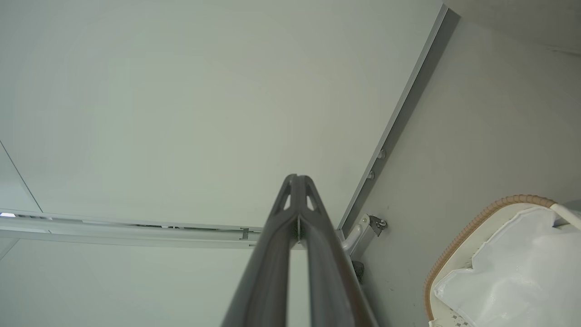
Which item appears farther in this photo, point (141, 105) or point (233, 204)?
point (233, 204)

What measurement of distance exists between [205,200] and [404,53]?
0.75m

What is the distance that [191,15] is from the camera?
0.47m

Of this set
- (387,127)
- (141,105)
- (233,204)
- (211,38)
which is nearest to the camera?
(211,38)

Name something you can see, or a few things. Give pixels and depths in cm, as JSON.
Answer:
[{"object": "basket", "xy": [458, 245], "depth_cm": 34.4}]

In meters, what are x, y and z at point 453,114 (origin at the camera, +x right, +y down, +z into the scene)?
(0.390, -0.114, 0.521)

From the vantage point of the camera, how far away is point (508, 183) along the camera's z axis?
390mm

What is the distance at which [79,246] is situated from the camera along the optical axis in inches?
25.17

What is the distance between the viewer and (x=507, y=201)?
277 mm

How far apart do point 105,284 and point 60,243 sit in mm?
220

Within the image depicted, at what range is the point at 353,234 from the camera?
767mm

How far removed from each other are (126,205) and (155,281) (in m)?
0.29

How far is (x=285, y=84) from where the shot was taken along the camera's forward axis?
0.58m

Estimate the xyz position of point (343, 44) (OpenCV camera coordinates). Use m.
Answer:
(0.128, -0.286, 0.533)

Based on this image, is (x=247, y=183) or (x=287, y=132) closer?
(x=287, y=132)

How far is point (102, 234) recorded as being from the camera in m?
0.71

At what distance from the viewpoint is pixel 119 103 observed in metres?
0.56

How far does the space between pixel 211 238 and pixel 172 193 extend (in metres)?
0.21
